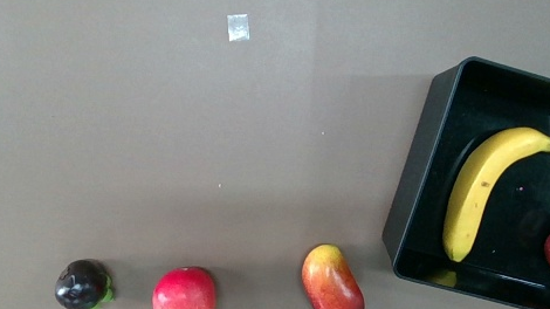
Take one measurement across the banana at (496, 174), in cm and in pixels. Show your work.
True size ≈ 15.8 cm
Edge pixels: (443, 231), (537, 131)
Apparent size = sqrt((537 - 443)^2 + (231 - 131)^2) = 137 px
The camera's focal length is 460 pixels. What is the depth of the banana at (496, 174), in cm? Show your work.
Distance from the camera = focal length * true size / apparent size = 460 * 15.8 / 137 = 53.1 cm
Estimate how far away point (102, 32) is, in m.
0.534
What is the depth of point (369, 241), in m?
0.588
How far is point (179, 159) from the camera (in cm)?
56.5
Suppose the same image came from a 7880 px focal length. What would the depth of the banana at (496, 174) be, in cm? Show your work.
Distance from the camera = focal length * true size / apparent size = 7880 * 15.8 / 137 = 908.8 cm
